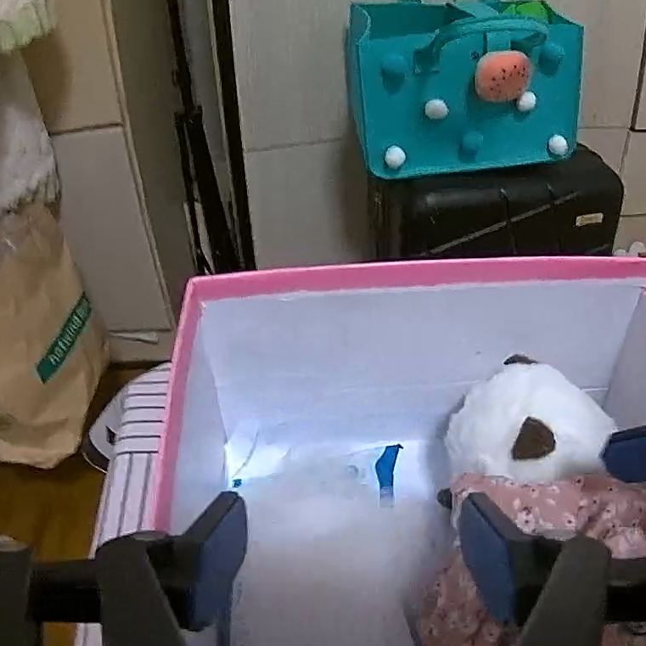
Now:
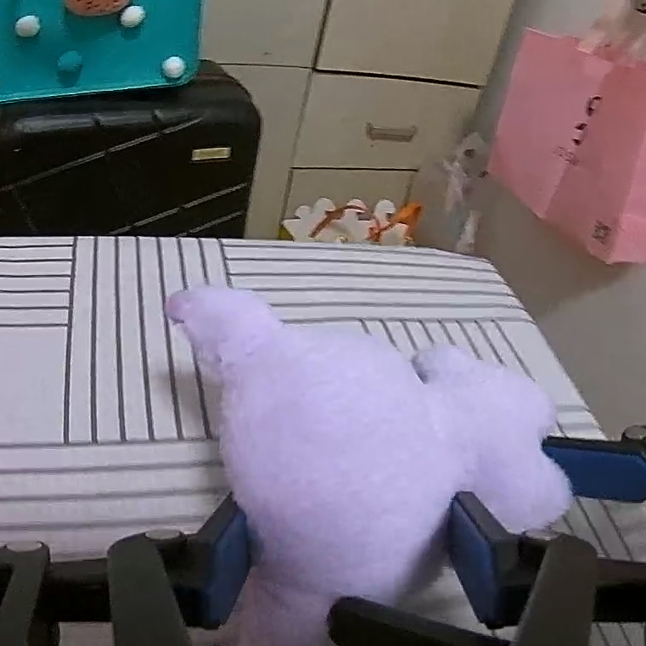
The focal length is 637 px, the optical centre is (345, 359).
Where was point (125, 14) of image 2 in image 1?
[521, 100]
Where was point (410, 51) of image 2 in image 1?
out of view
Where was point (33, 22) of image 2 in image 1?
[441, 106]
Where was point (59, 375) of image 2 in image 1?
out of view
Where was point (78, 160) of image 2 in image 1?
[484, 229]
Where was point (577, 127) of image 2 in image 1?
out of view
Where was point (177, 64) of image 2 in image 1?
[561, 142]
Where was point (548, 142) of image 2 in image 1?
out of view
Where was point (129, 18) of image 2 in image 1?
[525, 103]
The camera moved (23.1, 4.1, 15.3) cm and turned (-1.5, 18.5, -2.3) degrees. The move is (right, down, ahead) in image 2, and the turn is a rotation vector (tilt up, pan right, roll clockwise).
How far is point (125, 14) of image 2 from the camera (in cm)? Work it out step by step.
Match in image 1: (521, 100)
Lens distortion: too large to triangulate
Depth ≈ 58.8 cm
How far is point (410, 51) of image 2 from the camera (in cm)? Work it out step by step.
Match in image 1: out of view, so can't triangulate
Depth ≈ 96.5 cm
